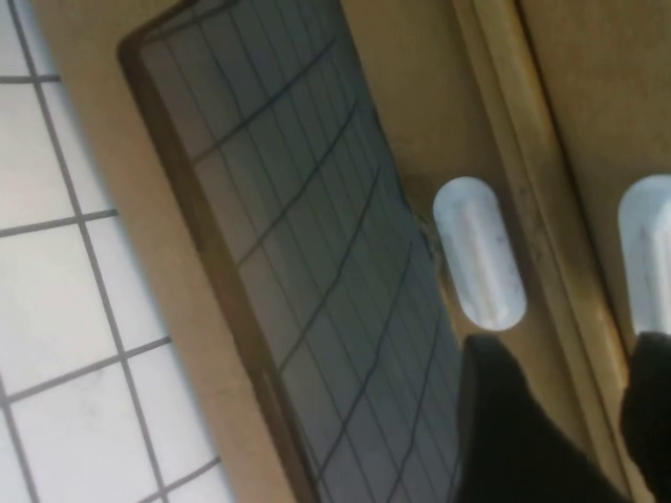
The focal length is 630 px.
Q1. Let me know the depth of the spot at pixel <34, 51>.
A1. Roughly 22 cm.

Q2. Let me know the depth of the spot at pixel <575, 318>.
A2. Roughly 15 cm.

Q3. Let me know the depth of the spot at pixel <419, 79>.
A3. Roughly 15 cm.

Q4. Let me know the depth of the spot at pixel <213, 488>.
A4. Roughly 24 cm.

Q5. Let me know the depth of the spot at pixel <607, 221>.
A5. Roughly 14 cm.

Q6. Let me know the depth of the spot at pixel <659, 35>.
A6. Roughly 13 cm.

